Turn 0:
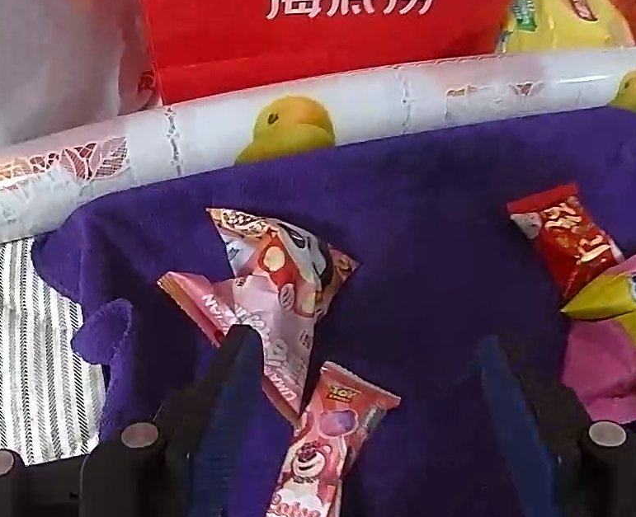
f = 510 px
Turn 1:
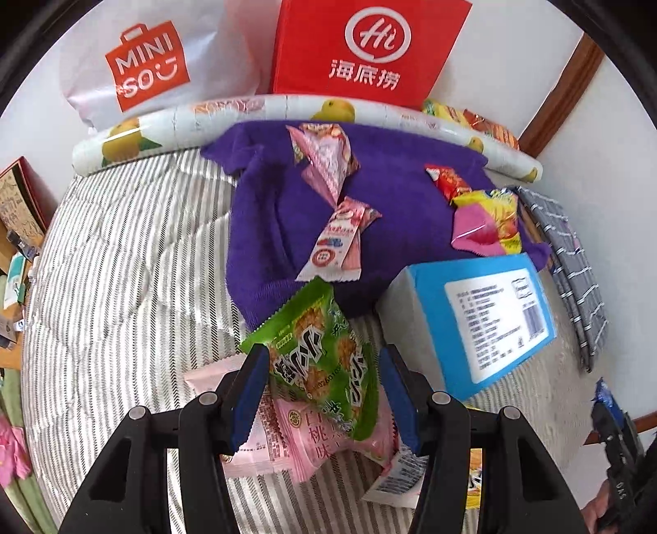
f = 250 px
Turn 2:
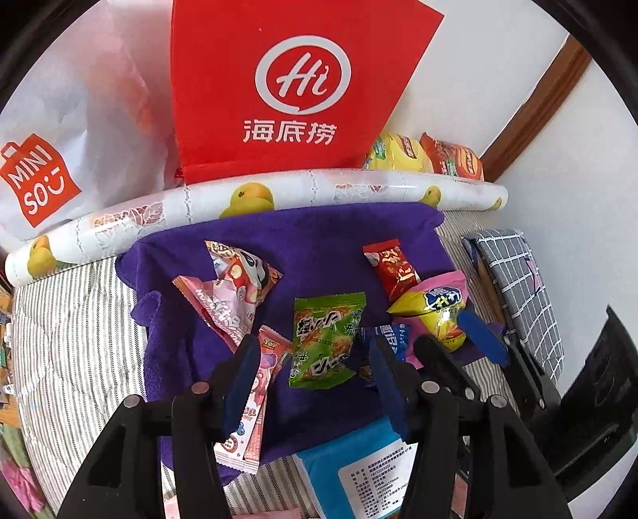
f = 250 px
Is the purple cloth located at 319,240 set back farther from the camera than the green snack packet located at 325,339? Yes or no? Yes
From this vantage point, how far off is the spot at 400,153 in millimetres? 331 mm
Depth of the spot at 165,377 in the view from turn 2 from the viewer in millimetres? 146 mm
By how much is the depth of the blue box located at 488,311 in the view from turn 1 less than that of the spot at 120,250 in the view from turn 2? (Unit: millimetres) 45 mm
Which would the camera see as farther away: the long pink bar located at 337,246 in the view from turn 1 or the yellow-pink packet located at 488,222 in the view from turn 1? The yellow-pink packet
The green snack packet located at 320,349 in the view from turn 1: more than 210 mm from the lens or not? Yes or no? No
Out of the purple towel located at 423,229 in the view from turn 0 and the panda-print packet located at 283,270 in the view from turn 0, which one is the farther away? The purple towel
